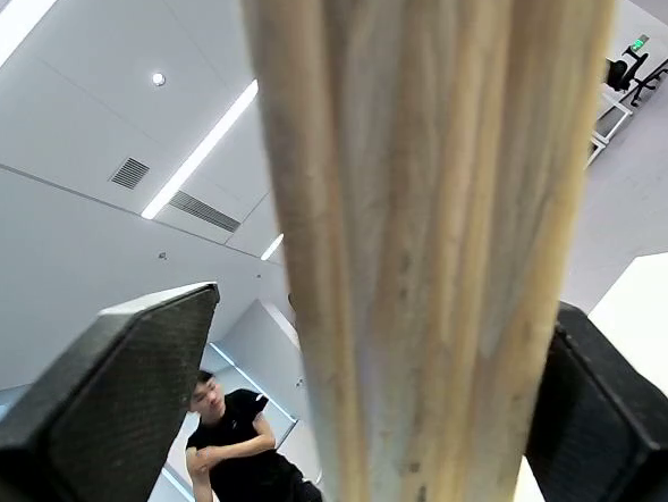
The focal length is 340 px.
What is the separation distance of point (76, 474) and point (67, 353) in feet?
0.059

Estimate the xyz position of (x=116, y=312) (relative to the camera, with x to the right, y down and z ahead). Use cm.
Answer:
(-4.0, 1.1, 6.3)

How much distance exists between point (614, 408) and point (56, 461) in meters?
0.075

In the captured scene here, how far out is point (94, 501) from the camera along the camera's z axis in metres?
0.045

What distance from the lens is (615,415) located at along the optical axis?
4.9cm

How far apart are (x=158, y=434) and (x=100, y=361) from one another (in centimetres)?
2.4

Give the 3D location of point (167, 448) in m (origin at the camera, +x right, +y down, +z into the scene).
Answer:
(-0.036, 0.043, 0.072)

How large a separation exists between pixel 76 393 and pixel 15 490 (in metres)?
0.011

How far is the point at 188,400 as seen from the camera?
0.083m

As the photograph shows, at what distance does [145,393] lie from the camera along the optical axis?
61mm

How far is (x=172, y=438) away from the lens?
0.246ft

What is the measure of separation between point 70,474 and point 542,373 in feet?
0.241

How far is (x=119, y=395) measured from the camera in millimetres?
53

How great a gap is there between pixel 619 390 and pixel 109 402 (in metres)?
0.078

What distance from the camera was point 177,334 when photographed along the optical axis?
74 mm

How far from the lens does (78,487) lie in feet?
0.138

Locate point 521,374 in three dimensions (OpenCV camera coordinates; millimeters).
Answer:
(33, 22, 59)

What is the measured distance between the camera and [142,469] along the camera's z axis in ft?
0.191
